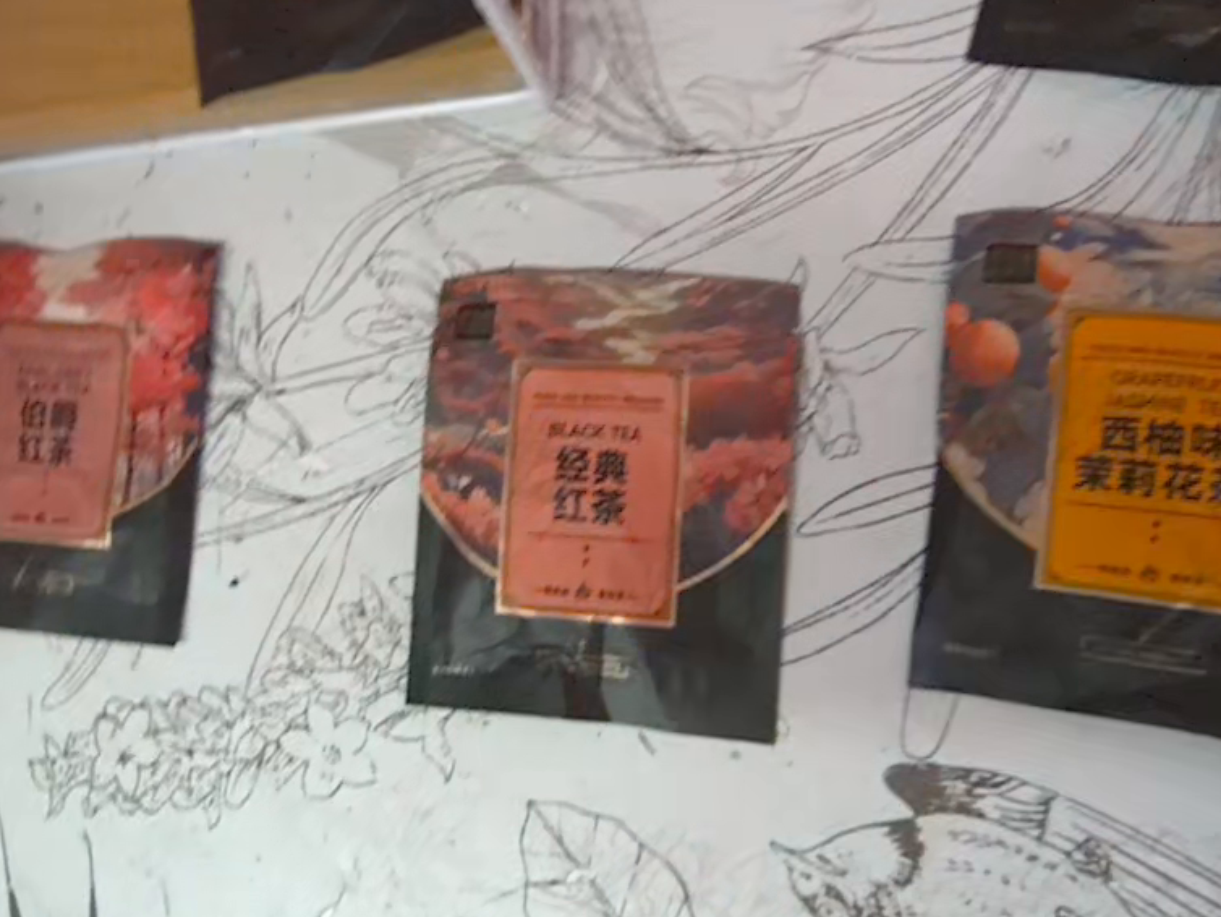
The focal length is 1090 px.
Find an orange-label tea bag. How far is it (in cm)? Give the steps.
Position in the image: (1169, 388)
Edge pixels: (1153, 601), (1177, 317)
Size in the image = sqrt((1177 - 1153)^2 + (601 - 317)^2) = 285 px
True size ≈ 4.9 cm
Distance = focal length * true size / size in the image = 1090 * 4.9 / 285 = 18.7 cm
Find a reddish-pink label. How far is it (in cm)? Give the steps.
Position in the image: (587, 562)
Edge pixels: (505, 485), (678, 498)
Size in the image = sqrt((678 - 505)^2 + (498 - 485)^2) = 173 px
True size ≈ 3.7 cm
Distance = focal length * true size / size in the image = 1090 * 3.7 / 173 = 23.3 cm
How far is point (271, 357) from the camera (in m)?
0.258
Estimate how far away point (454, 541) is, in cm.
23.6
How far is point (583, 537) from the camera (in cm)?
22.9
